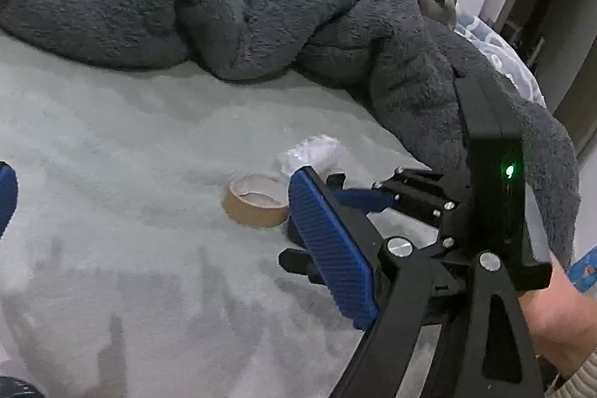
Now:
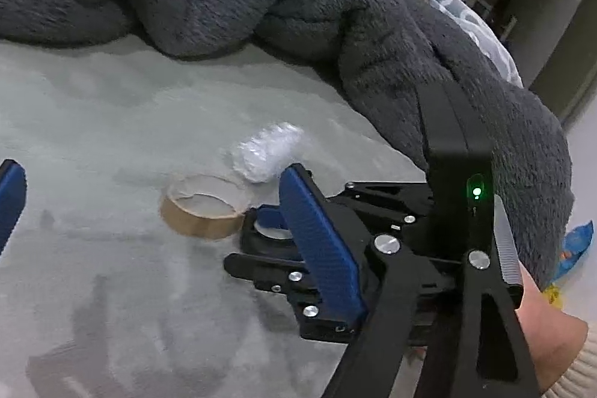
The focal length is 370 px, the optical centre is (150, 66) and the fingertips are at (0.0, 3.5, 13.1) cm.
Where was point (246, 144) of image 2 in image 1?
[291, 150]
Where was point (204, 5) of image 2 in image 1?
[253, 36]
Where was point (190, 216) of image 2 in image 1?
[248, 207]
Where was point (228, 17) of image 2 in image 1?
[273, 46]
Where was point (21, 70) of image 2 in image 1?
[99, 88]
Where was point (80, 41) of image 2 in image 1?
[148, 66]
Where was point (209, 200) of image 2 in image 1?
[261, 197]
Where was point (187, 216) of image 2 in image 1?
[246, 207]
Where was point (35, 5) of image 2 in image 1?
[112, 33]
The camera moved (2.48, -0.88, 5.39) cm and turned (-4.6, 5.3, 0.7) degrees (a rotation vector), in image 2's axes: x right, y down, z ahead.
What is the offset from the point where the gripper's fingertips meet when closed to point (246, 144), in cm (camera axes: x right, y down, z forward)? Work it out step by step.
Match in image 1: (291, 150)
Lens distortion: too large to triangulate
Estimated depth ≈ 25.3 cm
Right of the camera ≈ 6.8 cm
Down from the camera ≈ 5.6 cm
Offset = (right, down, depth) - fingertips = (6.8, 5.6, 25.3) - (0.0, 3.5, 13.1) = (6.8, 2.1, 12.2) cm
Between the fingers? no
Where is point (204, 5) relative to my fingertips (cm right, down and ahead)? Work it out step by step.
Match in image 1: (253, 36)
Lens distortion: too large to triangulate
Estimated depth ≈ 35.5 cm
Right of the camera = (x - centre x) * depth / focal length = (204 - 150) * 35.5 / 370 = 5.2 cm
Down from the camera = (y - centre y) * depth / focal length = (5 - 66) * 35.5 / 370 = -5.9 cm
Offset = (right, down, depth) - fingertips = (5.2, -5.9, 35.5) - (0.0, 3.5, 13.1) = (5.2, -9.4, 22.4) cm
Between the fingers? no
